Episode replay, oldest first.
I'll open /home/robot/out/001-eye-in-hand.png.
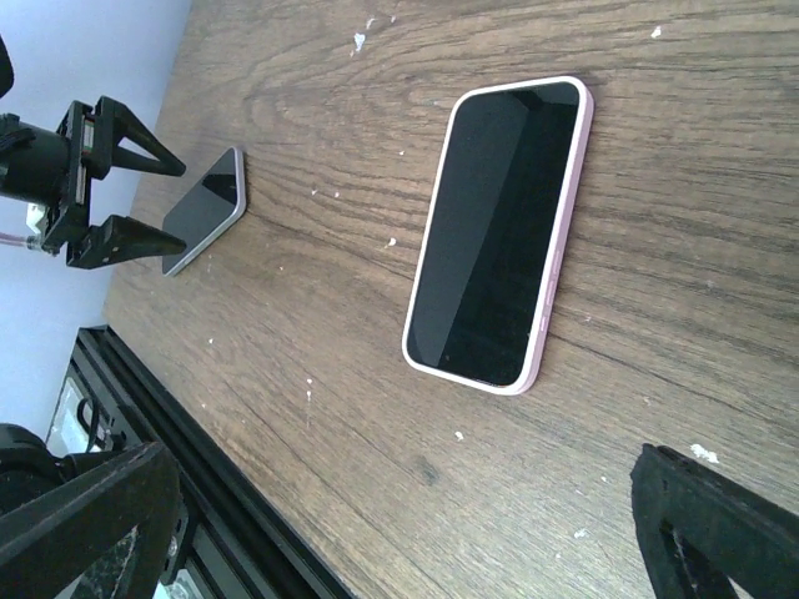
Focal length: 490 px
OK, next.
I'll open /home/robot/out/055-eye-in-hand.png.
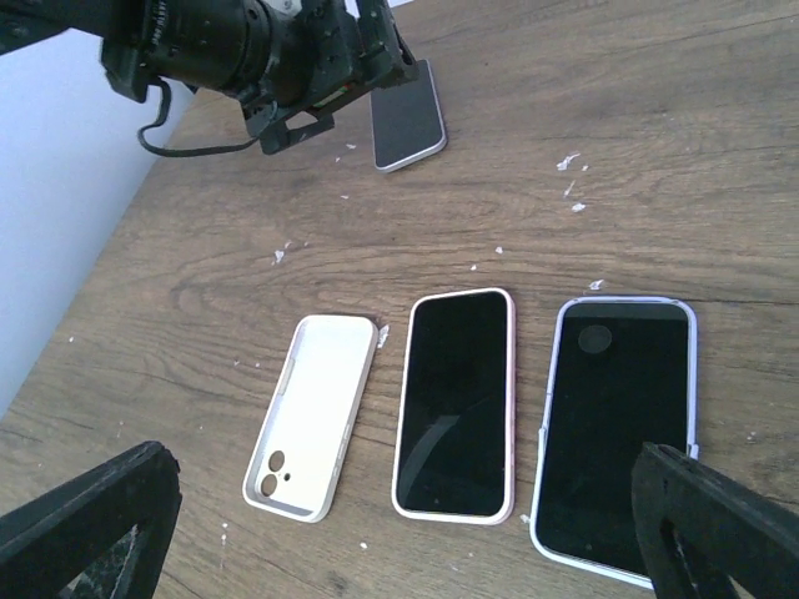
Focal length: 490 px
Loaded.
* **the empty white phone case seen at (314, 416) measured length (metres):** 0.15
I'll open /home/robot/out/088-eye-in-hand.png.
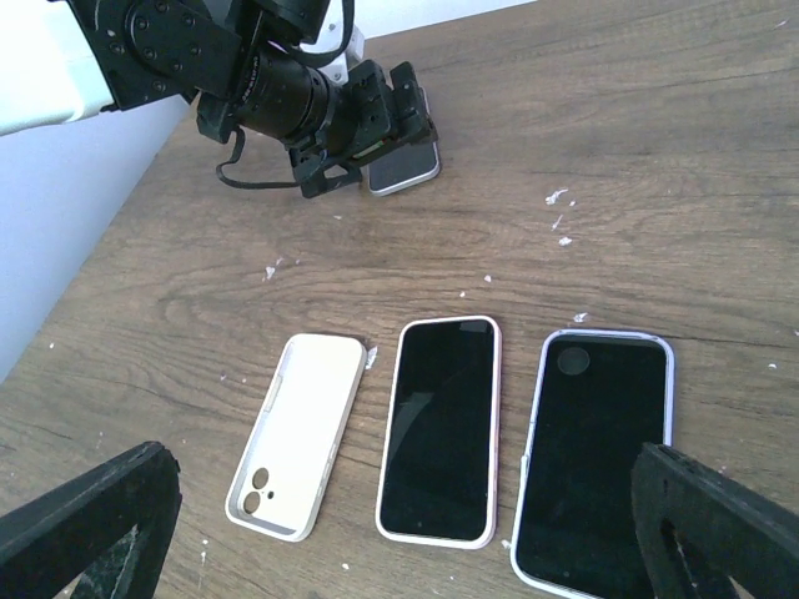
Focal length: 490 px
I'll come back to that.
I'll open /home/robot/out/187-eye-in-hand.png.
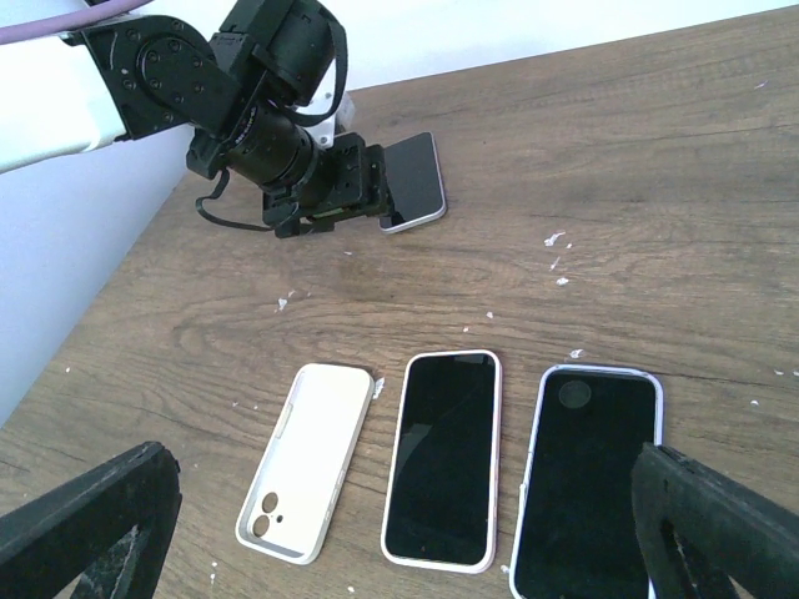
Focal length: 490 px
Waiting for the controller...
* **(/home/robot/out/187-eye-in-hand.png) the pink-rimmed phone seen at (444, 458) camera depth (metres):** 0.34
